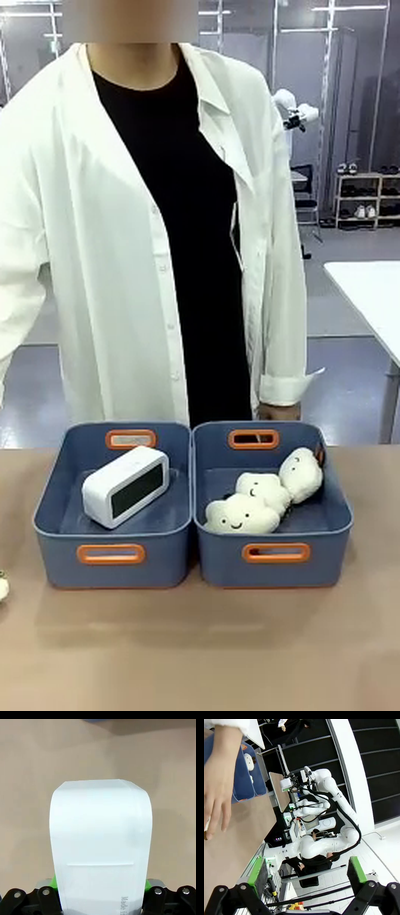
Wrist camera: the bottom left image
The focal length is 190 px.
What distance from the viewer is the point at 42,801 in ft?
1.01

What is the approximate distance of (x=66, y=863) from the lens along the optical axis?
0.09m

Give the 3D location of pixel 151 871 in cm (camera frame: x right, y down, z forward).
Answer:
(9.4, 9.6, 30.9)

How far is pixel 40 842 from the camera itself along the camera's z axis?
1.041ft

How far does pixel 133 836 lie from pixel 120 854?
0.01 meters

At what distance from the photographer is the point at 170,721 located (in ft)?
0.90

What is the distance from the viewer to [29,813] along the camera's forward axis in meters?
0.31

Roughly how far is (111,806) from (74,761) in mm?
236

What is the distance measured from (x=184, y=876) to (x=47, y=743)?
34.4 centimetres

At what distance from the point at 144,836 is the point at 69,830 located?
0.03 metres

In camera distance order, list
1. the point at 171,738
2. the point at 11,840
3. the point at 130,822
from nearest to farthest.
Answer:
the point at 130,822, the point at 171,738, the point at 11,840

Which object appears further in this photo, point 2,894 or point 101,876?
point 2,894

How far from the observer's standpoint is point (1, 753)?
304 mm

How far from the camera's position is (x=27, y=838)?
0.32 metres

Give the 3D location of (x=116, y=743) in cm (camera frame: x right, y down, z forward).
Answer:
(2.9, -12.1, 28.8)

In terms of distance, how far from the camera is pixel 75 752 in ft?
0.97

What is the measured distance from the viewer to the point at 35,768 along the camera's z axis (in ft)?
0.99

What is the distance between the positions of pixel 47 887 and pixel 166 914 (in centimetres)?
7.4

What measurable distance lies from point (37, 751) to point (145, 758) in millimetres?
185

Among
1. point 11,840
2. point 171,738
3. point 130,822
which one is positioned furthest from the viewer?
point 11,840

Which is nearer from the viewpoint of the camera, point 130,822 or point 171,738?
point 130,822

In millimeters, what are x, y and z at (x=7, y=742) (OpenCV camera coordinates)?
(-171, -138, 301)
